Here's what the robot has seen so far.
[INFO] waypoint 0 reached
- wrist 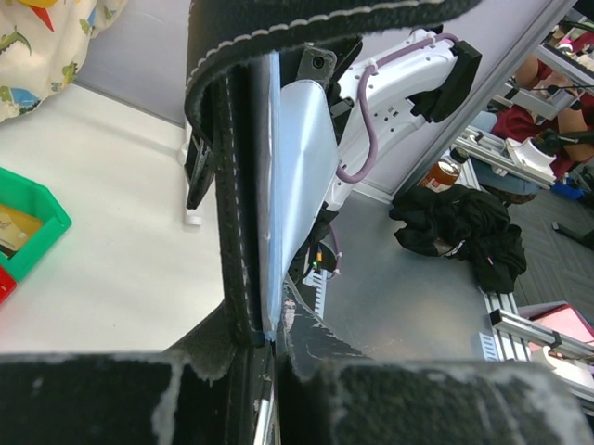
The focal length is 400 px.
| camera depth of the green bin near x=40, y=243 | 51.9 cm |
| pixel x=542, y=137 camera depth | 141.5 cm |
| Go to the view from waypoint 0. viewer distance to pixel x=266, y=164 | 7.7 cm |
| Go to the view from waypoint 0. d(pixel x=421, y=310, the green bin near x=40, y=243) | 66.4 cm |
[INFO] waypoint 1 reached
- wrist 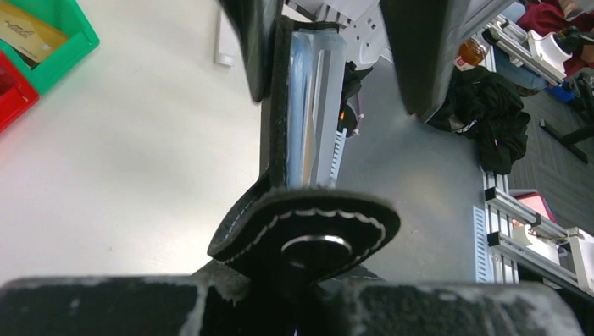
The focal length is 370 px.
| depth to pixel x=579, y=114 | 362.0 cm |
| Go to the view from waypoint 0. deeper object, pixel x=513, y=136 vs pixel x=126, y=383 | pixel x=513, y=136 |
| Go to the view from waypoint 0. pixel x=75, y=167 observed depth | 66.8 cm |
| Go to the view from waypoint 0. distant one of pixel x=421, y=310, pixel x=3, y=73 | pixel x=421, y=310 |
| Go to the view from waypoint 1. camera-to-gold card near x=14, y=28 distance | 46.4 cm |
